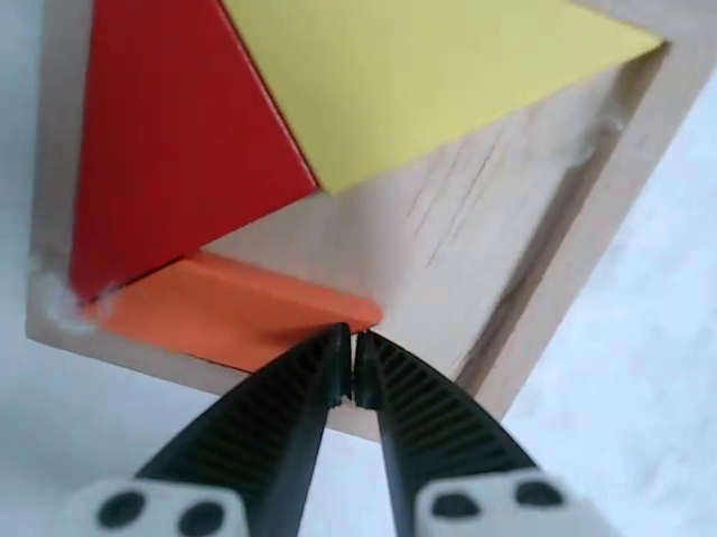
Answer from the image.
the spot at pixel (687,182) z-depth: 115 mm
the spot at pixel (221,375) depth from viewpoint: 138 mm
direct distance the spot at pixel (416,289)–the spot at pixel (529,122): 47 mm
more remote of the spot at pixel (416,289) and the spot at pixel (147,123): The spot at pixel (416,289)
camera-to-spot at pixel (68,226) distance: 120 mm
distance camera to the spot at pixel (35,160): 115 mm
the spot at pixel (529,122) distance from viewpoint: 110 mm
